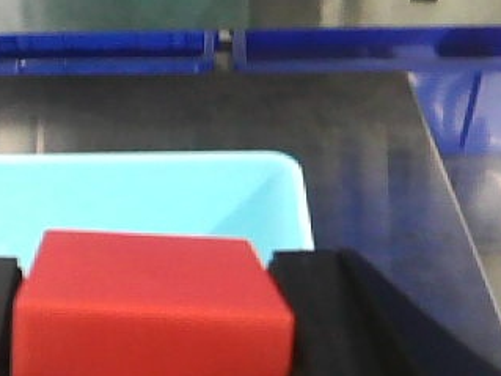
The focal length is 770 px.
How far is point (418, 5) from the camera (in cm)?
56.3
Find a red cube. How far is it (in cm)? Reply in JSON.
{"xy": [153, 339], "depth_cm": 9.1}
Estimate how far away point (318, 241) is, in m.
0.464
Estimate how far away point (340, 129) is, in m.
0.552
